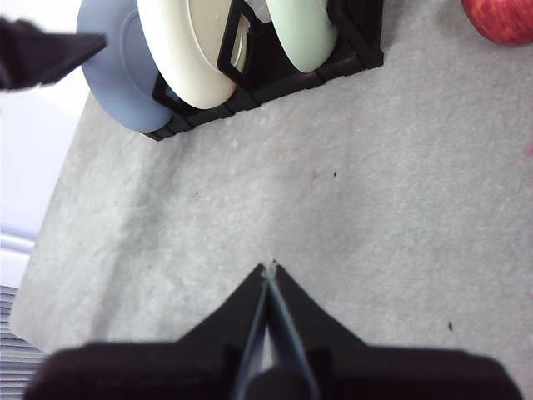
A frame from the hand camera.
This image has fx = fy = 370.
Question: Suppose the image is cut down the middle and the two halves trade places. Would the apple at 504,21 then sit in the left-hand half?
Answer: Yes

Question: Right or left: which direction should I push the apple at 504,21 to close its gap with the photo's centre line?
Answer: Left

